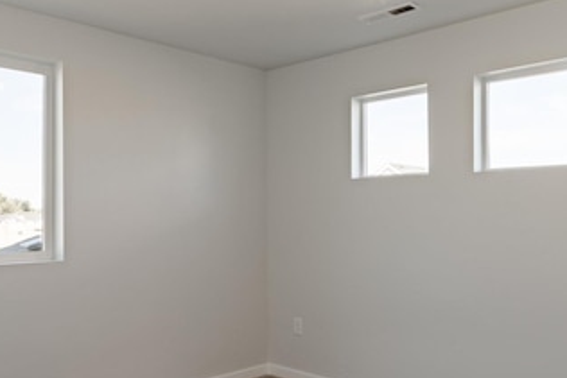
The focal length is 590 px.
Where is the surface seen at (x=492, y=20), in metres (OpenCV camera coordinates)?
(1.22, -0.99, 3.58)

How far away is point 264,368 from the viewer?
184 inches

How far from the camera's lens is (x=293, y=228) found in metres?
4.60

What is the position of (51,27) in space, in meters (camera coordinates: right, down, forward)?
(-1.39, -0.97, 3.40)

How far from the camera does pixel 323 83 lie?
4.41 meters

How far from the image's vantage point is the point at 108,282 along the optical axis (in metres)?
3.65

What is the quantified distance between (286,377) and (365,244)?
129 centimetres

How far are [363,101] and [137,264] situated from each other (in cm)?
198

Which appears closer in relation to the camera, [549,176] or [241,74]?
[549,176]

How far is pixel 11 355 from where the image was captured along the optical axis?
10.4 feet

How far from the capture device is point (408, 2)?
3.35 metres

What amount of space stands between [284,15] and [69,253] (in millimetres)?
1925

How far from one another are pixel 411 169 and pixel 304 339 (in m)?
1.54

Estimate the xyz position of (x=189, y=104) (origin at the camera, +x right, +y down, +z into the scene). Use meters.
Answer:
(-0.69, -0.61, 4.21)

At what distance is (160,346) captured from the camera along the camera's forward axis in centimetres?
395

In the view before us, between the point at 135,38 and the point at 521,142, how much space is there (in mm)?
2500

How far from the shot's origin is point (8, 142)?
330cm

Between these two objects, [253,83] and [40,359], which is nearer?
[40,359]

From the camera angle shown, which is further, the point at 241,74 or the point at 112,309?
the point at 241,74

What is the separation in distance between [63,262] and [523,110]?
2858 mm

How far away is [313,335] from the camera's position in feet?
14.6
